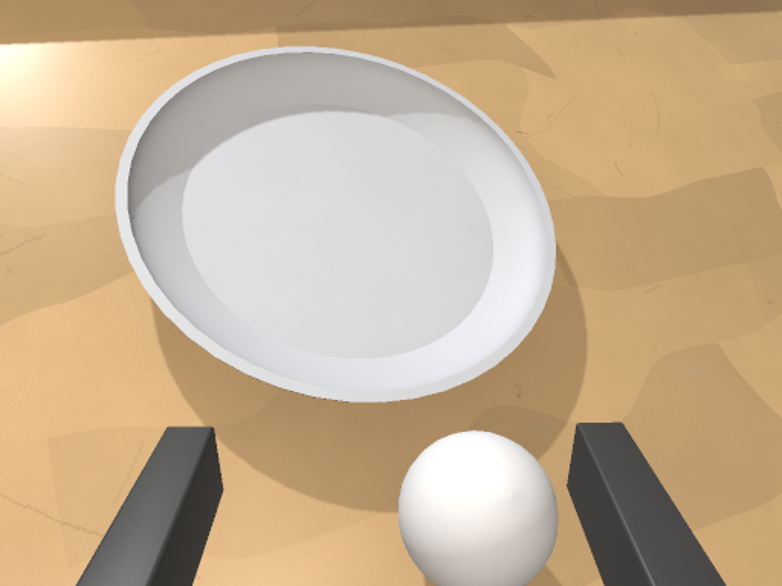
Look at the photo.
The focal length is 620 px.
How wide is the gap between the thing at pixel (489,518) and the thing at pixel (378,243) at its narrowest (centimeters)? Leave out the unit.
1.5

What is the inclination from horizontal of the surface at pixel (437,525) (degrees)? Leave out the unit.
53

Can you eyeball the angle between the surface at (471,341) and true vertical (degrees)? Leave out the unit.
60

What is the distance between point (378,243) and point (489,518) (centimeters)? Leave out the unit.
11.2

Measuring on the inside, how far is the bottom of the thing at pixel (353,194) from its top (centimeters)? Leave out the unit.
1.3

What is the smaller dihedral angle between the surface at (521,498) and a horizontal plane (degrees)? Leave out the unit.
10

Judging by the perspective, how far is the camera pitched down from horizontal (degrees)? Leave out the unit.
56

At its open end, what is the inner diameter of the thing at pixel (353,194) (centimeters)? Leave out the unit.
14.9

